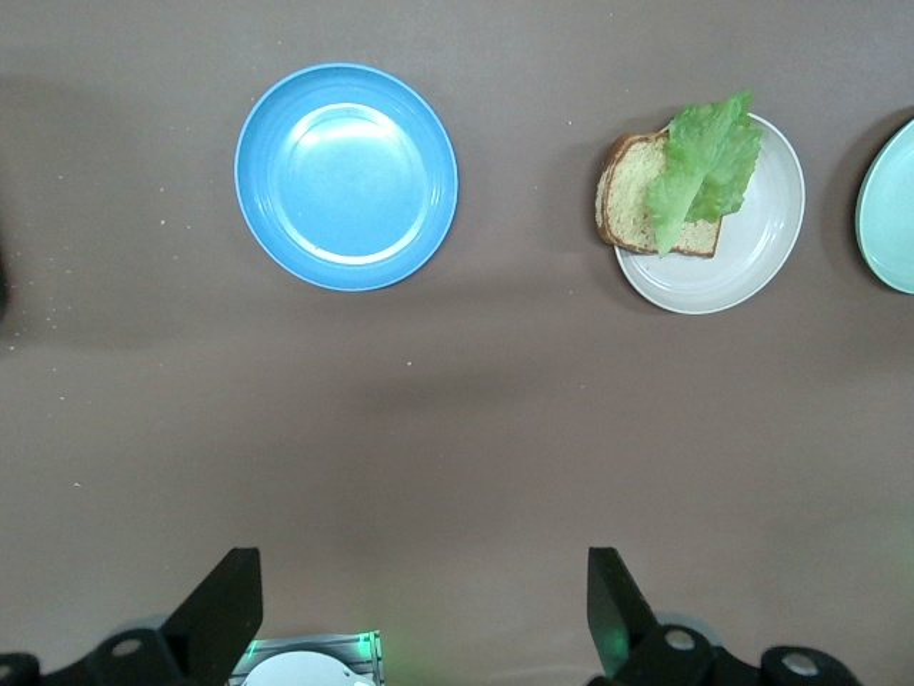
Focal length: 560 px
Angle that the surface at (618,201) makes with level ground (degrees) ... 9
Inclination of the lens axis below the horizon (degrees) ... 72
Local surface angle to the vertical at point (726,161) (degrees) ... 63
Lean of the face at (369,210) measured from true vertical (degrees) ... 89
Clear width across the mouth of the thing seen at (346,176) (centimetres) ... 19
